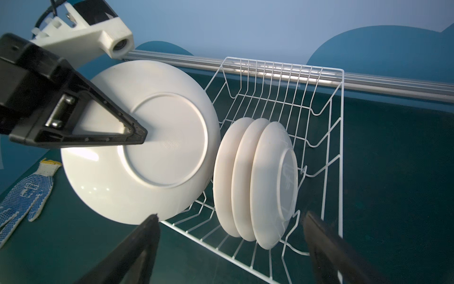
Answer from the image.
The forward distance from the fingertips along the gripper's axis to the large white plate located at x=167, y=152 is 9.8 cm.
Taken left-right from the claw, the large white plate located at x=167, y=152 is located 7.1 cm left.
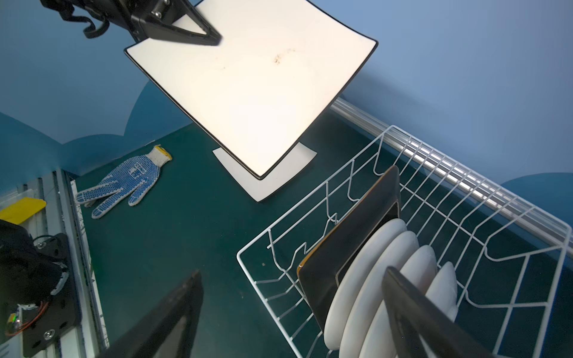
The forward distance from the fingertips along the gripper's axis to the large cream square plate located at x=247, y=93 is 18.6 cm.
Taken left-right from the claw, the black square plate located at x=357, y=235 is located 8.6 cm right.
